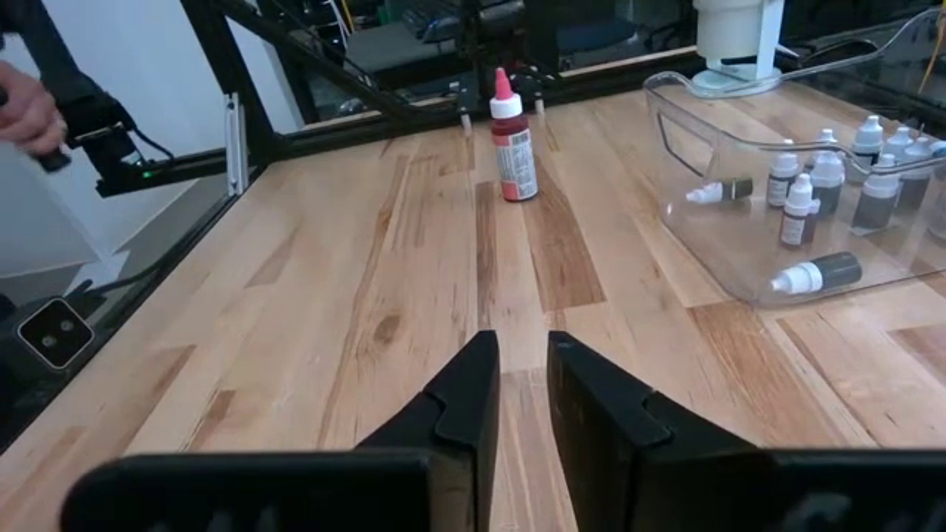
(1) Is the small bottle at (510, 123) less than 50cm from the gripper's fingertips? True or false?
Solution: True
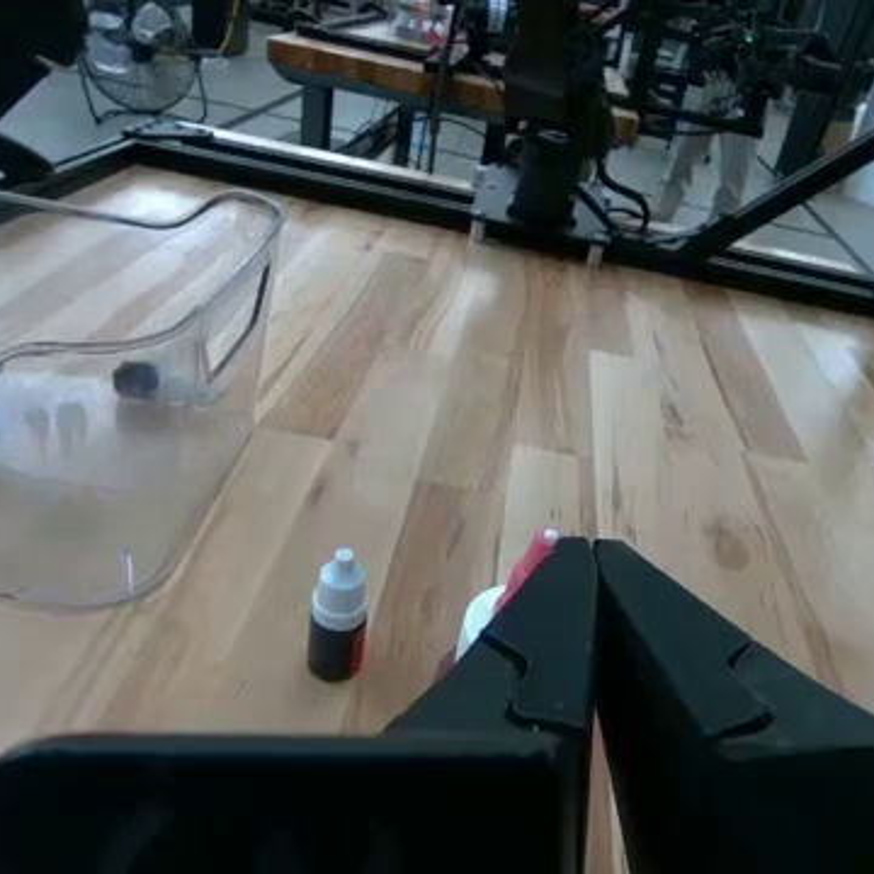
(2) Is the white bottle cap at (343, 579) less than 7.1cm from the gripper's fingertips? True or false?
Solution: False
